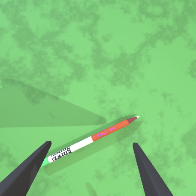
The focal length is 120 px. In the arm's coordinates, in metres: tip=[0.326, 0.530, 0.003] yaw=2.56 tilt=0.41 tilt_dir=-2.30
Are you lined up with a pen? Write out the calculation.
Pen: at (87, 141)
Where the gripper would land: (92, 137)
Error right in the image ≈ -0.005 m
Error up in the image ≈ -0.005 m
Image right, in the arm's axes = (cos(yaw), sin(yaw)) = (cos(2.56), sin(2.56)) = (-0.836, 0.549)
Image up, in the arm's axes = (-sin(yaw), cos(yaw)) = (-0.549, -0.836)
Move = error right · image right + error up · image up = -0.005 · (-0.836, 0.549) + (-0.005) · (-0.549, -0.836) = (0.007, 0.001) m
Goal = tip + move = (0.326, 0.530) + (0.007, 0.001) = (0.333, 0.531) m
Distance to move = √(0.007² + 0.001²) = 0.007 m
Lined up (within 0.02 m)? 0.007 < 0.02, so yes
